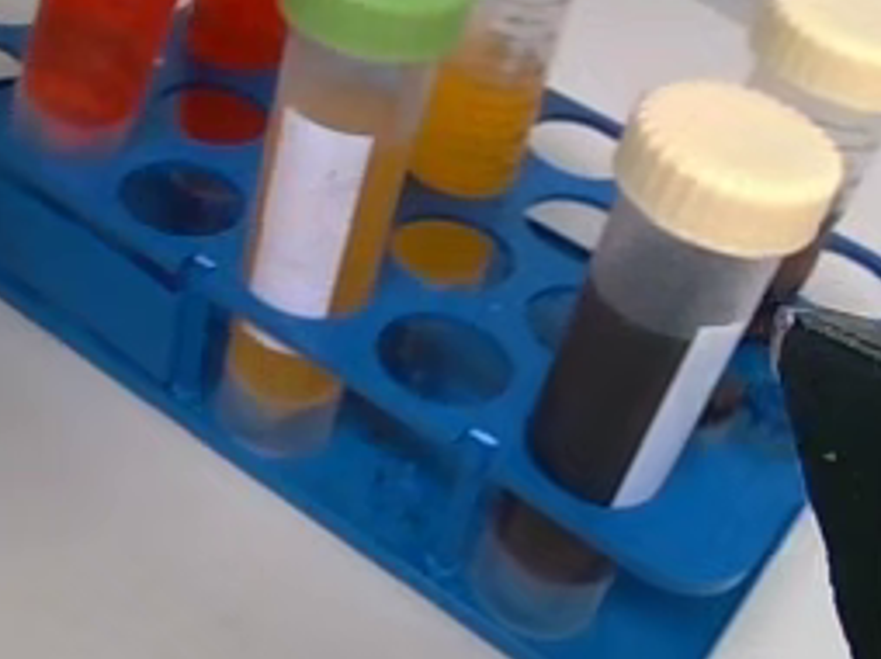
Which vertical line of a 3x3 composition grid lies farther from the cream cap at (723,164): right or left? Left
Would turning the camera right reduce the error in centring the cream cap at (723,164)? Yes
